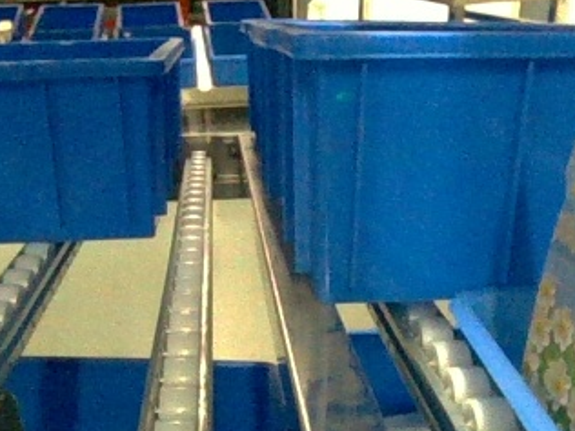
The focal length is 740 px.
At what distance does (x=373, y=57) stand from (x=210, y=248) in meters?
0.320

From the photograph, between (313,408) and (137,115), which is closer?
(313,408)

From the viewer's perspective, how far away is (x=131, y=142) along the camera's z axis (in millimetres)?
667

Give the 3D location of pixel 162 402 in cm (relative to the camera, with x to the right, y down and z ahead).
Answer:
(-7.1, 10.6, 40.7)

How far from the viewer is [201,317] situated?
52.6 centimetres

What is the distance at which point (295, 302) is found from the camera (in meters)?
0.472

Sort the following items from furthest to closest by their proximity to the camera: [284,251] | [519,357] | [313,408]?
[284,251] → [519,357] → [313,408]

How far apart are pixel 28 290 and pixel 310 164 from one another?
0.285m

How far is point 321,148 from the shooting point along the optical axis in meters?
0.438

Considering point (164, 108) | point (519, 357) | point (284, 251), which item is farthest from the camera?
point (164, 108)

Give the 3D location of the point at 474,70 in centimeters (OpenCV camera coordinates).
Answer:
(10.8, -8.5, 43.0)

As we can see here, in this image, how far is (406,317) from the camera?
1.710 feet

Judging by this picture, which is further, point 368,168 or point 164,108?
point 164,108

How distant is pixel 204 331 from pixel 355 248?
126mm

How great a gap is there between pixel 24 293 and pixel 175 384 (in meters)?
0.223

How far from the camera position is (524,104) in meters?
0.438

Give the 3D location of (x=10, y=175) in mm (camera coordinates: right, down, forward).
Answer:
(-254, -37, 661)

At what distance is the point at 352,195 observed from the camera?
44.9 cm

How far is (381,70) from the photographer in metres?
0.425

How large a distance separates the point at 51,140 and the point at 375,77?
13.73 inches

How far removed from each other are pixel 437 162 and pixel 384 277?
3.16 inches

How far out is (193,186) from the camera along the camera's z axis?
876 mm
